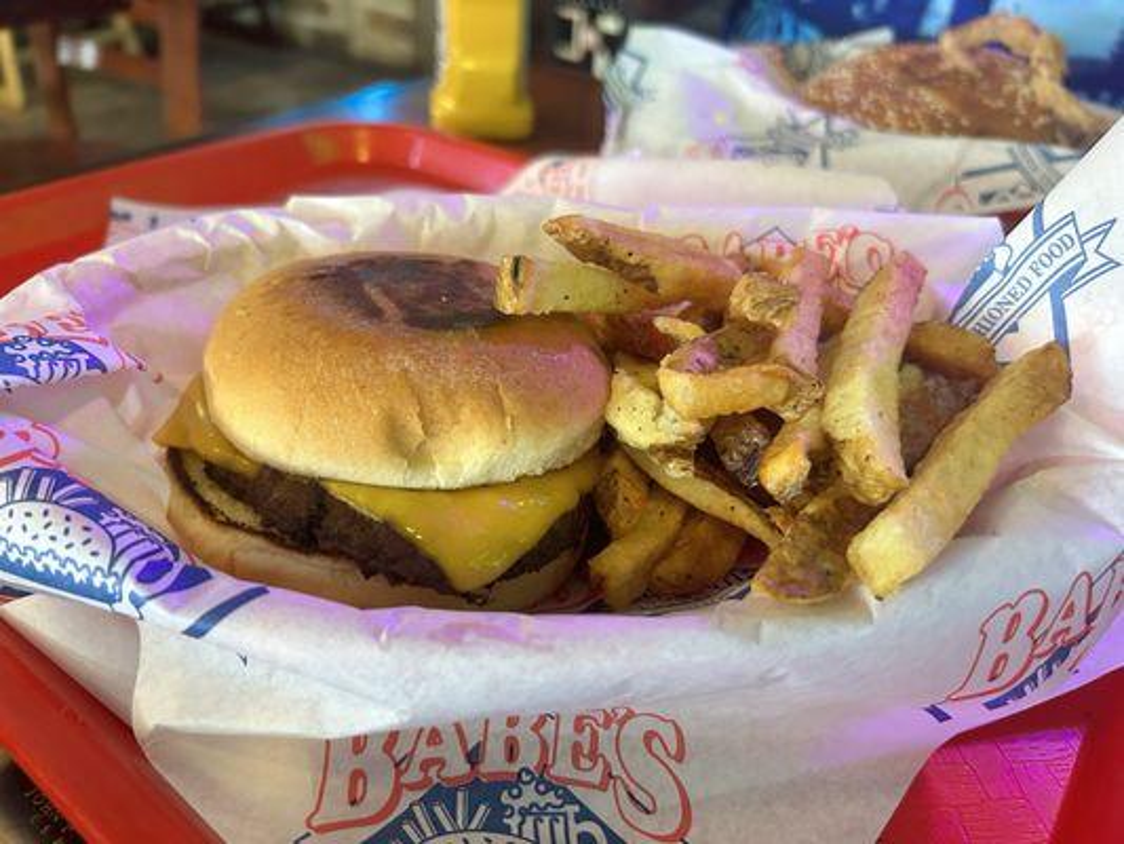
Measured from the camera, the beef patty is 40.3 centimeters away.
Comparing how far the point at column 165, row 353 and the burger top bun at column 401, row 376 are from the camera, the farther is the point at column 165, row 353.
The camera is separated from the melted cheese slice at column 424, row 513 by 40.2 centimeters.
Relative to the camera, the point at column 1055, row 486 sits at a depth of 40.2 centimeters.
